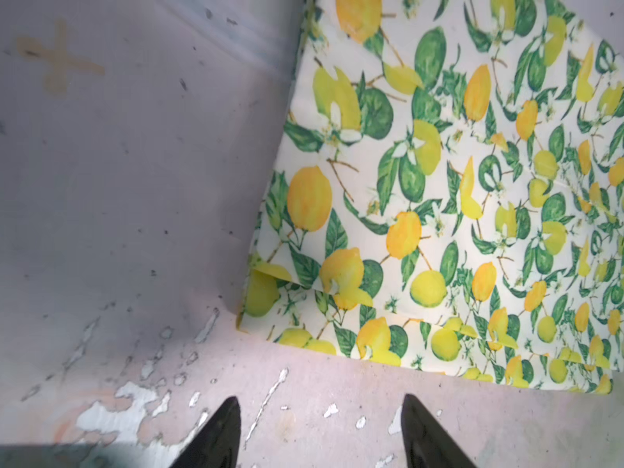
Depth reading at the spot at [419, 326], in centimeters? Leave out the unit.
15.3

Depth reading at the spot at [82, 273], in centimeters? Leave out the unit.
10.1

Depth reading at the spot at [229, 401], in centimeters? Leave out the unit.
8.6

